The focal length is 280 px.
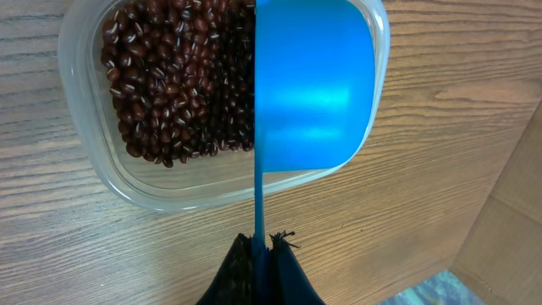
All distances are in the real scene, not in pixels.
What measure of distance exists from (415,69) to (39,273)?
0.378 m

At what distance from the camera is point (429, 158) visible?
36.9cm

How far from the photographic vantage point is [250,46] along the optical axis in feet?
0.540

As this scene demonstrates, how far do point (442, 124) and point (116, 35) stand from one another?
0.366 meters

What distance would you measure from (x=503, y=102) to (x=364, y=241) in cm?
27.6

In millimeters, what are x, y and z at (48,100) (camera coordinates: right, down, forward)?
(-131, -30, 162)

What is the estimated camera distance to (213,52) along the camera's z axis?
0.516 feet

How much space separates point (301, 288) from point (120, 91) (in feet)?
0.391

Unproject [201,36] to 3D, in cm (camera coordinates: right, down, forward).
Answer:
(-3.6, -6.2, 14.7)

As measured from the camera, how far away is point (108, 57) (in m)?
0.120

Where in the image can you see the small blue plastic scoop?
[313,85]

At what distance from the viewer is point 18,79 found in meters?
0.151

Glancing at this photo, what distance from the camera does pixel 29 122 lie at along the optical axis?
0.163m

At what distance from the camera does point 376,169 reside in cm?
32.9

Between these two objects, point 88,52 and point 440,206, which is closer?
point 88,52

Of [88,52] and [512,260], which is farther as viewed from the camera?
[512,260]

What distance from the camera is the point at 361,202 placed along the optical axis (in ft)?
1.142

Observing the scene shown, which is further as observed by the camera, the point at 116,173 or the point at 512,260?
the point at 512,260
